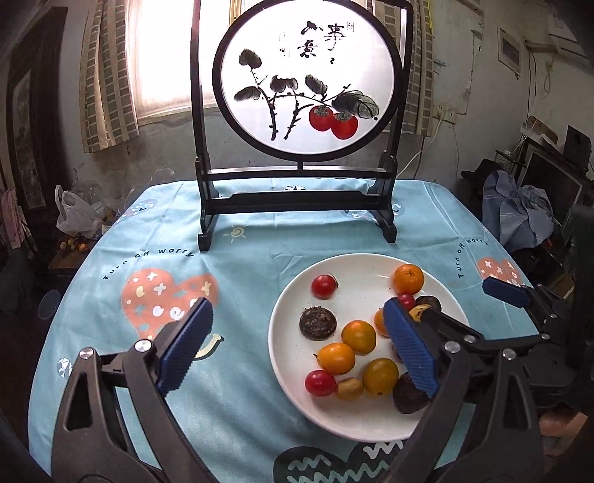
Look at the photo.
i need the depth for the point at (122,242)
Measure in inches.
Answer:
Roughly 13.9 inches
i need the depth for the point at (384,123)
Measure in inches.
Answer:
Roughly 12.5 inches
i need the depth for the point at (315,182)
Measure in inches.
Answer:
Roughly 22.9 inches
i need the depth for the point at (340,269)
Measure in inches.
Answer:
Roughly 12.5 inches
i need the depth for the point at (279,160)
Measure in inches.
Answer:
Roughly 39.3 inches
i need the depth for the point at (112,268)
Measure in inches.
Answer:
Roughly 11.6 inches
